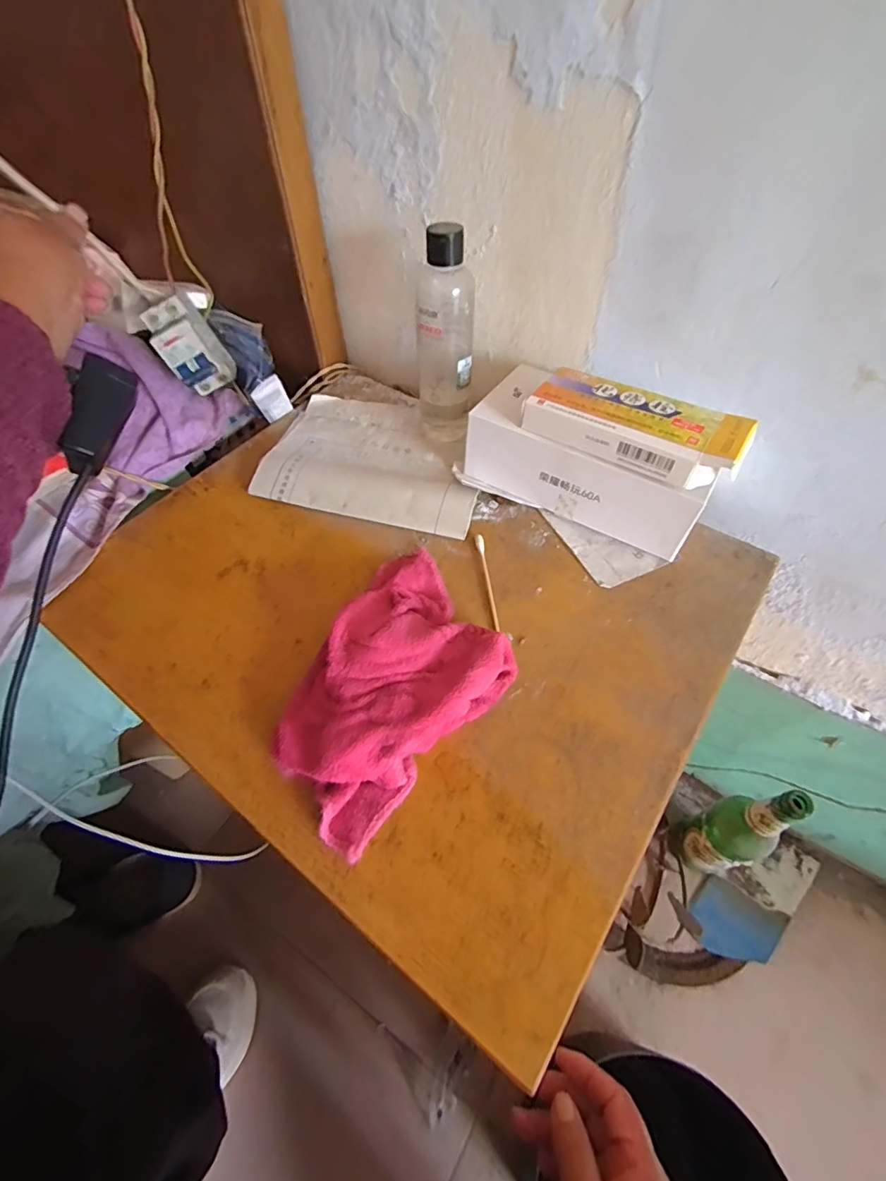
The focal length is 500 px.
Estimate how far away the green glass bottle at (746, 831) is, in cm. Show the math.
Edge pixels: (679, 847), (814, 809)
Actual size ≈ 17.4 cm
Size in pixels = √((814 − 679)² + (847 − 809)²) = 140 px
Distance = focal length × actual size ÷ size in pixels = 500 × 17.4 ÷ 140 = 62.1 cm
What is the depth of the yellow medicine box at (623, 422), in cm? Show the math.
Edge pixels: (526, 402), (741, 461)
Actual size ≈ 15.5 cm
Size in pixels = √((741 − 526)² + (461 − 402)²) = 223 px
Distance = focal length × actual size ÷ size in pixels = 500 × 15.5 ÷ 223 = 34.8 cm
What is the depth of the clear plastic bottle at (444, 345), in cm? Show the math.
Edge pixels: (445, 222), (444, 442)
Actual size ≈ 18.0 cm
Size in pixels = √((445 − 444)² + (442 − 222)²) = 220 px
Distance = focal length × actual size ÷ size in pixels = 500 × 18.0 ÷ 220 = 40.9 cm
